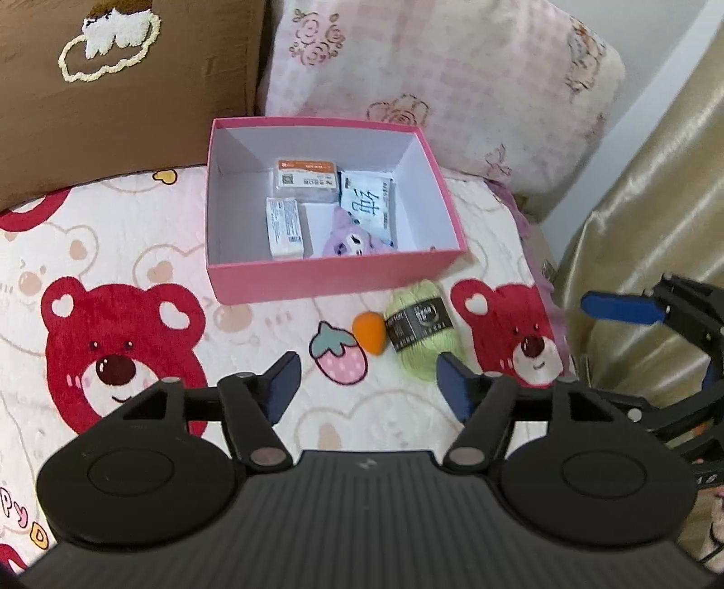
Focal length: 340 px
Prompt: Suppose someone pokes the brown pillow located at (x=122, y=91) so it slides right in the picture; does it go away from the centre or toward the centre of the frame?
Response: toward the centre

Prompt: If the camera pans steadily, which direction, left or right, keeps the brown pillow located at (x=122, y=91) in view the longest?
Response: left

